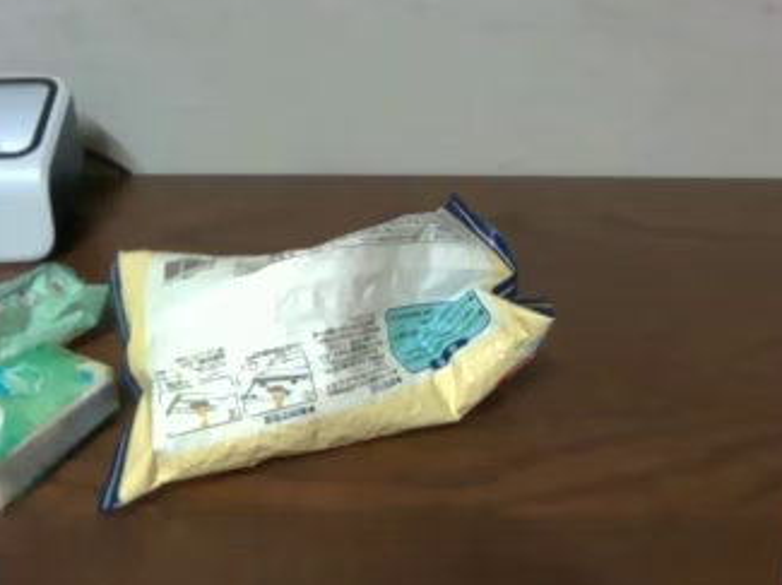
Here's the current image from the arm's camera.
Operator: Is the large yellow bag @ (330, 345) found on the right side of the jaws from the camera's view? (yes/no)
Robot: No
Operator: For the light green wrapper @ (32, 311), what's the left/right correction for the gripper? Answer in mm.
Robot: Left by 175 mm
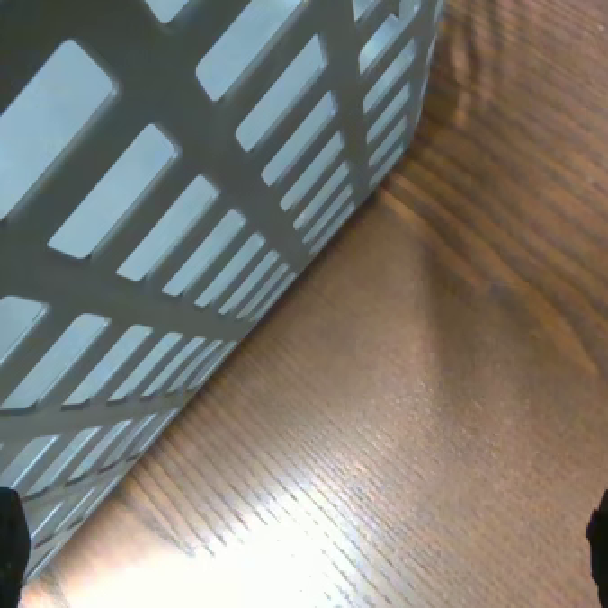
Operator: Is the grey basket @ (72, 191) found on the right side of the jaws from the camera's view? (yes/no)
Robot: No
